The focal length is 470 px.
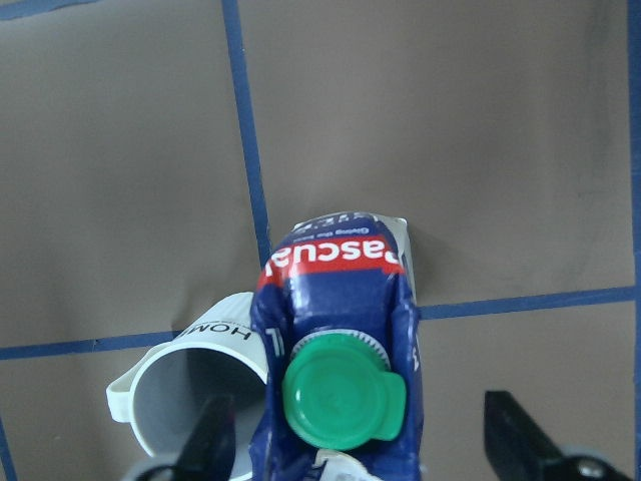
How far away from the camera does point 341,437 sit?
0.419 feet

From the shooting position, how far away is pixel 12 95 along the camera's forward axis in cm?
32.1

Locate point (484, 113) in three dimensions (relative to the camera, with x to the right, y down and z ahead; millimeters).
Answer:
(101, -80, 293)

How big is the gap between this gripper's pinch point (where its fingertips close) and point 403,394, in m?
0.037

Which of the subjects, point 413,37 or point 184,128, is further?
point 184,128

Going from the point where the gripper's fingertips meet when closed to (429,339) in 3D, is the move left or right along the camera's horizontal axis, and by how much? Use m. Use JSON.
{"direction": "right", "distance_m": 0.062}

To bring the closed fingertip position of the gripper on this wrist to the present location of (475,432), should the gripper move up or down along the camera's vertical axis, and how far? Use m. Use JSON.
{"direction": "down", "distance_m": 0.079}

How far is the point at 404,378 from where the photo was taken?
0.133 m

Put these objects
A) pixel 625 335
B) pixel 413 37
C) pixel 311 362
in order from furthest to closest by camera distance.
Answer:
pixel 625 335 → pixel 413 37 → pixel 311 362

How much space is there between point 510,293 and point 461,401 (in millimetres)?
85

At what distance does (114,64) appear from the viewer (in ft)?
1.018

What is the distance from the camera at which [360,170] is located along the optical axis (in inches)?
12.07

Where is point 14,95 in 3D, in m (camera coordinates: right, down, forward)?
(-0.214, -0.101, 0.321)

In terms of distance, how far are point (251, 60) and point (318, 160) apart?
0.077 meters

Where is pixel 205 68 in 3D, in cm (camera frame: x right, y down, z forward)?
(-7.6, -11.2, 30.5)

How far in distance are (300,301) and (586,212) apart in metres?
0.238

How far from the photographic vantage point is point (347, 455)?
13.5 cm

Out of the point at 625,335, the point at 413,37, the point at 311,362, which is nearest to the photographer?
the point at 311,362

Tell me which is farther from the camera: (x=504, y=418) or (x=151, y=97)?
(x=151, y=97)

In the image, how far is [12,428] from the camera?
14.64 inches

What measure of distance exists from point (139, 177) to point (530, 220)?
0.866ft

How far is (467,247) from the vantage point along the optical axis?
309mm

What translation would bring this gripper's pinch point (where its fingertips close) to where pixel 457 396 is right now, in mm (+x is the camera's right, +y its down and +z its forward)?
(83, 52, 168)

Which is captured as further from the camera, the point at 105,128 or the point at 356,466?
the point at 105,128

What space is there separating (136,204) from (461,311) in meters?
0.236

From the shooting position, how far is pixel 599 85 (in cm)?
28.3

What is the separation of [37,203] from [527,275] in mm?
345
